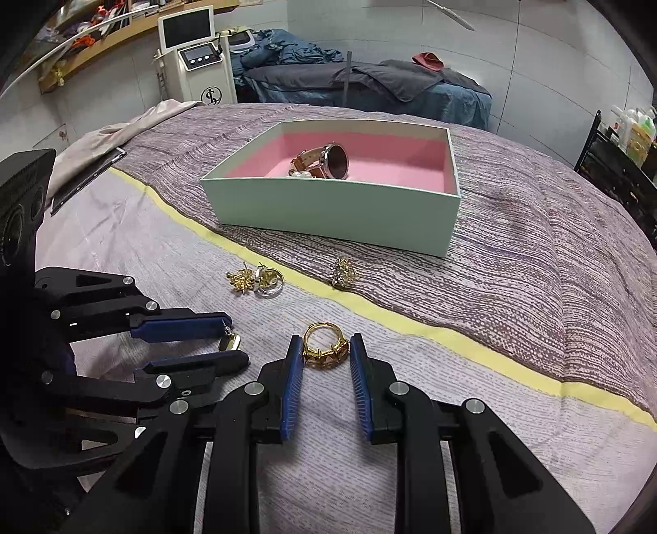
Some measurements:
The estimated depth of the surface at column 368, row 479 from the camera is 80 millimeters.
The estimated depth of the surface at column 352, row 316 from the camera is 140 millimeters.
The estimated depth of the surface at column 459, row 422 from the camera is 63 millimeters.
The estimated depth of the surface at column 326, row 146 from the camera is 214 millimeters.
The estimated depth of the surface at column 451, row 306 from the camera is 135 millimeters.
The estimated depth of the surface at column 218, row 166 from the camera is 196 millimeters.
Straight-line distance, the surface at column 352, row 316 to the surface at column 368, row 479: 88 millimeters.
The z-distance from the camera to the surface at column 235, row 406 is 68 millimeters.
